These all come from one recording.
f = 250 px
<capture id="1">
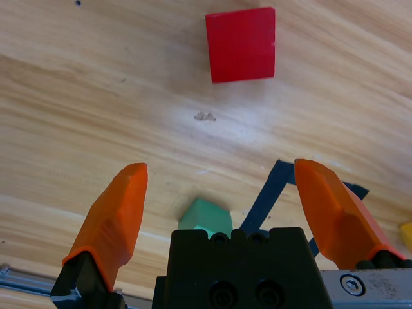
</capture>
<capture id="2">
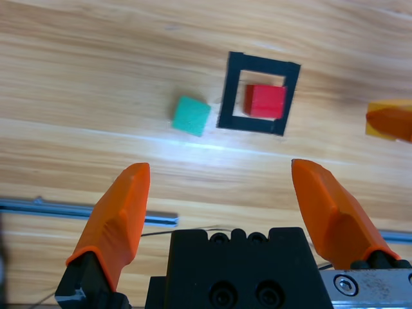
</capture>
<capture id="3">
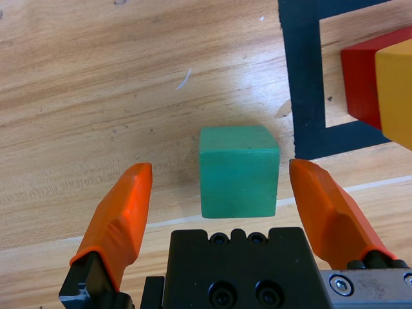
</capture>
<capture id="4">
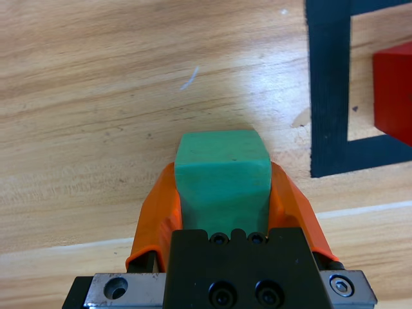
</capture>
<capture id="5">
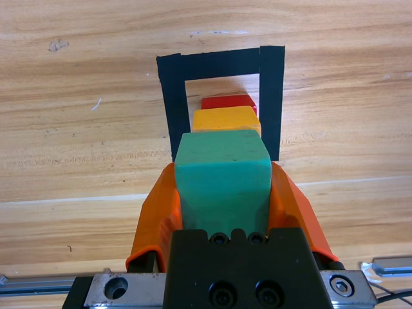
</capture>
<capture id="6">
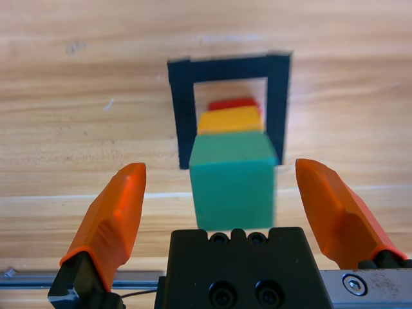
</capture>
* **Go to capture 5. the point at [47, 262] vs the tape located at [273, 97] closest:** the tape located at [273, 97]
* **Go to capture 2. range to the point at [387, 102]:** 377 mm
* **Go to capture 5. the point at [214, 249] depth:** 73 mm
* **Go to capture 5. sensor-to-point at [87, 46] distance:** 199 mm
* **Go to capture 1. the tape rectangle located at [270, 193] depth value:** 251 mm
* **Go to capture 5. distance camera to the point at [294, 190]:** 108 mm
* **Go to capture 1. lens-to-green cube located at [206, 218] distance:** 233 mm
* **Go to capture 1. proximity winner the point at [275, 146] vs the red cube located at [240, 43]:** the red cube located at [240, 43]
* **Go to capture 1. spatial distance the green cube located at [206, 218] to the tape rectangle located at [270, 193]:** 69 mm
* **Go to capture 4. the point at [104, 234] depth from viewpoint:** 174 mm
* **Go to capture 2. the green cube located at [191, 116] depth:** 312 mm
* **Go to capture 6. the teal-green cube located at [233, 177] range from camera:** 126 mm
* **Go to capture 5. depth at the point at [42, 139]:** 235 mm
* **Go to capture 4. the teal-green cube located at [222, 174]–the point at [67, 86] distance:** 96 mm
